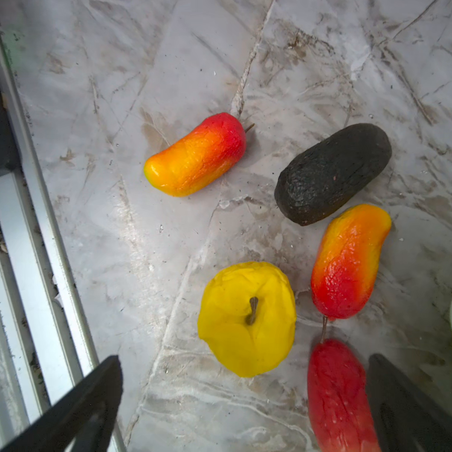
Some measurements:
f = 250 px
Question: Figure out the length of the elongated red-orange fruit at (204, 154). Report lengths in inches. No need to be exact.
Answer: 3

Question: How long is the dark oval fruit at (335, 168), as best you can tell? Report lengths in inches. No need to be exact.
Answer: 4

Question: Based on this photo, what's the distance between the elongated red-orange fruit at (204, 154) and the dark oval fruit at (335, 168)? Report lengths in inches. No need to be exact.
Answer: 4

Question: What is the distance between the camera and the dark oval fruit at (335, 168)? Report lengths in inches. No need to be exact.
Answer: 7

Question: What is the depth value of the elongated red-orange fruit at (204, 154)? Report lengths in inches. No need to be exact.
Answer: 7

